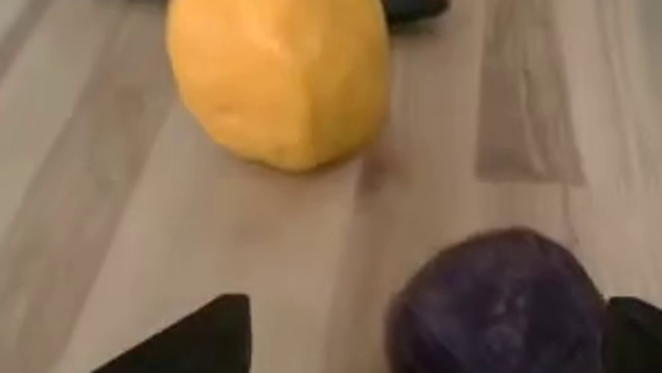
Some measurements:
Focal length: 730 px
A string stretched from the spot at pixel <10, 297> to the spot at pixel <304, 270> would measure eleven centimetres.
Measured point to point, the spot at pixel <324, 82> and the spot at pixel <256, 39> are three centimetres apart.
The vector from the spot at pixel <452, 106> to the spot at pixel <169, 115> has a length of twelve centimetres.
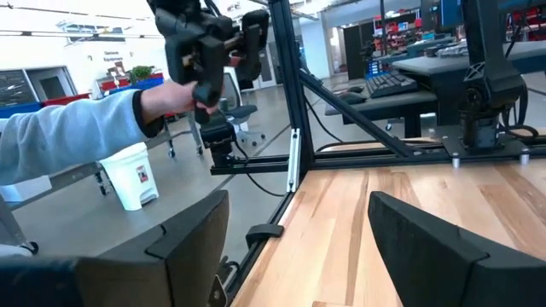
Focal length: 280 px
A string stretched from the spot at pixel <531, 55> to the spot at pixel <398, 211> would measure one hundred eight centimetres.
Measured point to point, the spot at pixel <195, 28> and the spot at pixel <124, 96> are seventeen centimetres apart.
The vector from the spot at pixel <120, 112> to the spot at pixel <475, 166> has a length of sixty-three centimetres.
